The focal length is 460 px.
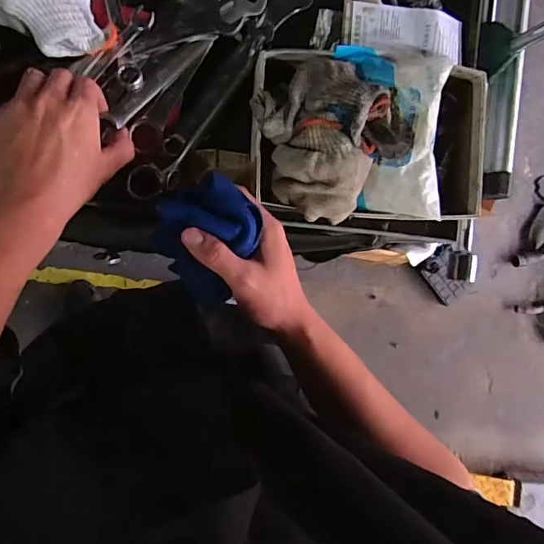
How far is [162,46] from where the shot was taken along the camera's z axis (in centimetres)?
42.3

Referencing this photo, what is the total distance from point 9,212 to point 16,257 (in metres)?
0.033

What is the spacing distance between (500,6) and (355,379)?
1.496 feet

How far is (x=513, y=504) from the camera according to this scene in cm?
151.5

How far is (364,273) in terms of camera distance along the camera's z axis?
5.029ft

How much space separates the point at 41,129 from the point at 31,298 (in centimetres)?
117.4

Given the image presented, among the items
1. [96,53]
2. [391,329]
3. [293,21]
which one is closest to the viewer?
[96,53]

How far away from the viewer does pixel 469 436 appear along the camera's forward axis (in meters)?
1.686

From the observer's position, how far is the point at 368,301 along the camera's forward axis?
5.011 feet

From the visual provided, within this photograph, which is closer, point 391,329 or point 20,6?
point 20,6

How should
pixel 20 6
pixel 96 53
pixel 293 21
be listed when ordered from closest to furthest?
pixel 20 6 → pixel 96 53 → pixel 293 21

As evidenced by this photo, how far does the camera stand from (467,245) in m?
0.515

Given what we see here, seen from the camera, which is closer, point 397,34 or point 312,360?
point 312,360

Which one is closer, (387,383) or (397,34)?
(397,34)

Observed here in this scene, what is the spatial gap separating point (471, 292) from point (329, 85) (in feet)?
4.432

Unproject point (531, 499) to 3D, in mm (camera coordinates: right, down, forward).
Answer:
(844, 740, 1555)

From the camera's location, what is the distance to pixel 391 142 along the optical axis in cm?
38.9

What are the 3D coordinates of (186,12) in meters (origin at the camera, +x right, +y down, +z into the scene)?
(-0.080, -0.242, 0.415)

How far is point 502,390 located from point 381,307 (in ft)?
1.743

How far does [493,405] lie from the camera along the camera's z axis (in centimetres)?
165.2

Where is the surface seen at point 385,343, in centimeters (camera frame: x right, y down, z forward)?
(38.1, 24.0, 157.3)

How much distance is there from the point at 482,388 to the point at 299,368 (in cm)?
146.6

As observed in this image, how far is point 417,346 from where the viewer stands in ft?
5.201
